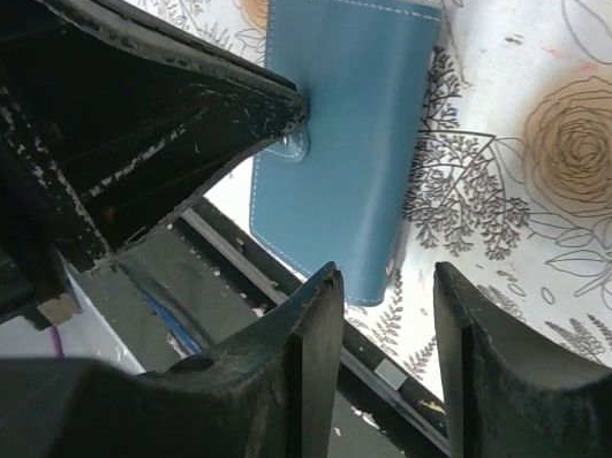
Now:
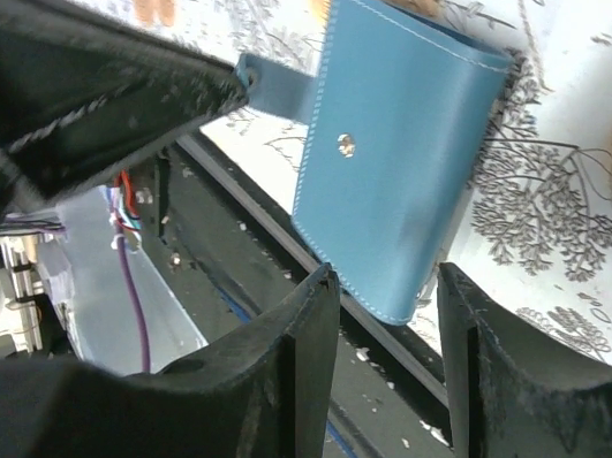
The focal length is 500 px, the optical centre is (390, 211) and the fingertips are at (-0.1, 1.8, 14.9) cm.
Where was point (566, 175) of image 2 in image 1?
[485, 162]
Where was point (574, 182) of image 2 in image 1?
[492, 168]
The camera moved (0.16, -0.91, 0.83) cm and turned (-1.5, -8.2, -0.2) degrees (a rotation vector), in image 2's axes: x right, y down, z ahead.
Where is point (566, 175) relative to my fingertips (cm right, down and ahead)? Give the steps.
Match in image 1: (485, 162)
Lens distortion: small
Without the rotation = (485, 162) rotated by (1.5, 8.2, 0.2) degrees = (562, 147)
Disparity in y = 147 - 175 = -28 px
Pixels from centre = 147 - 211 = -64 px
Depth = (focal length * move down - pixels from centre * move ahead) / disparity = (500 * (-0.91) - (-64) * 0.83) / (-28) = (-455 - (-53.12)) / (-28) = -401.88 / (-28) = 14.4 cm
Right of the camera = (x - centre x) * depth / focal length = (566 - 390) * 14.4 / 500 = 5.1 cm
Down from the camera = (y - centre y) * depth / focal length = (175 - 211) * 14.4 / 500 = -1.0 cm
From the fingertips = (right, down, depth) - fingertips = (5.1, -1.0, 14.4) - (-0.1, 1.8, 14.9) = (5.2, -2.8, -0.5) cm
Between the fingers? no
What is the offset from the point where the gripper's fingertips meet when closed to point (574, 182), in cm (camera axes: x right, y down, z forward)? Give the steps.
Match in image 1: (492, 168)
Lens distortion: small
Without the rotation = (492, 168) rotated by (1.5, 8.2, 0.2) degrees = (570, 153)
Disparity in y = 153 - 182 = -29 px
Pixels from centre = 153 - 211 = -58 px
Depth = (focal length * move down - pixels from centre * move ahead) / disparity = (500 * (-0.91) - (-58) * 0.83) / (-29) = (-455 - (-48.14)) / (-29) = -406.86 / (-29) = 14.0 cm
Right of the camera = (x - centre x) * depth / focal length = (574 - 390) * 14.0 / 500 = 5.2 cm
Down from the camera = (y - centre y) * depth / focal length = (182 - 211) * 14.0 / 500 = -0.8 cm
From the fingertips = (right, down, depth) - fingertips = (5.2, -0.8, 14.0) - (-0.1, 1.8, 14.9) = (5.3, -2.6, -0.9) cm
Between the fingers? no
